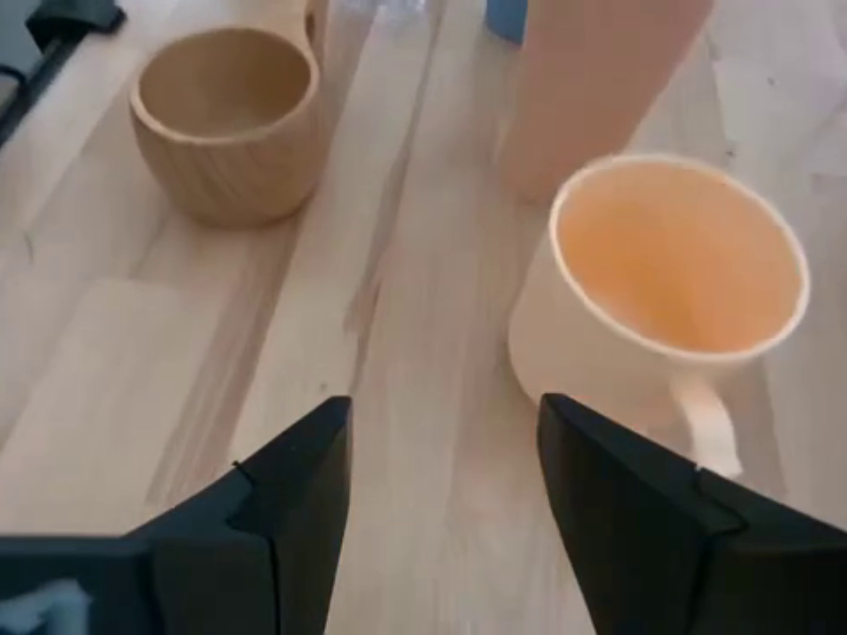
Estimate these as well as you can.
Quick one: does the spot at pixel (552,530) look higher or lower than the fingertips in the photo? Lower
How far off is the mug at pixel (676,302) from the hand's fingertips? Approx. 0.172 m
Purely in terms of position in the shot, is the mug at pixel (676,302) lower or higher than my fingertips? Higher
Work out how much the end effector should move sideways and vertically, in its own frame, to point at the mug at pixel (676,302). Right 0.110 m, down 0.021 m
